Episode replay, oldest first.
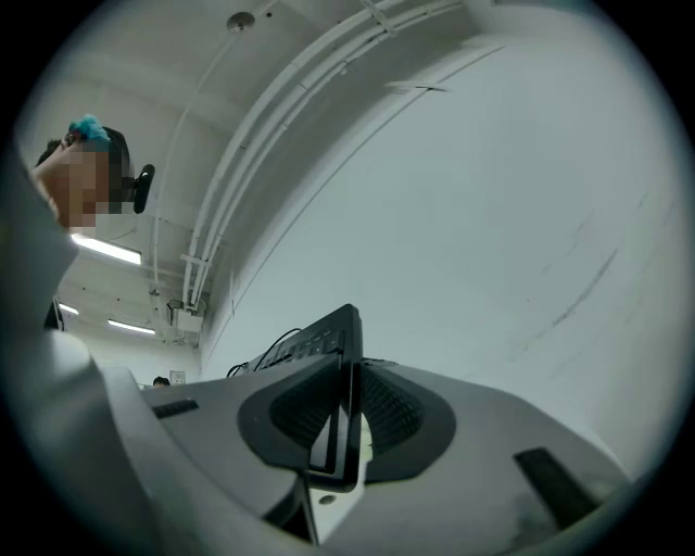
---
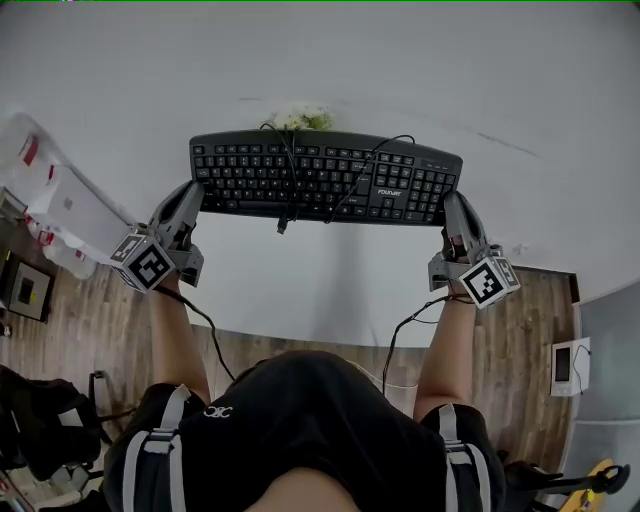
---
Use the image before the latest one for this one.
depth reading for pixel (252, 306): 126.0 centimeters
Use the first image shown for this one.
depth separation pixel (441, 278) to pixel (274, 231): 93.9 centimeters
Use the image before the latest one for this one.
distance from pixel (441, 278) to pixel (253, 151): 161.7 centimeters
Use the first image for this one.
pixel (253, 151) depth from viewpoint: 106.5 centimeters
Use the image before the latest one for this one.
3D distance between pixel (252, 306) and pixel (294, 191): 105.9 centimeters
